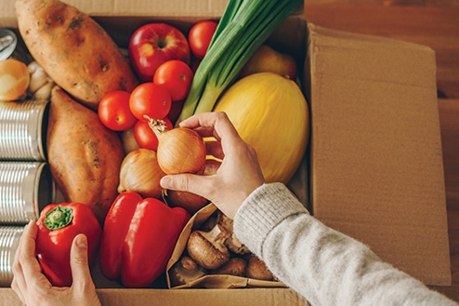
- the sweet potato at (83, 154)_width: 8 cm
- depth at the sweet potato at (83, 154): 75 cm
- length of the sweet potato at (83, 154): 16 cm
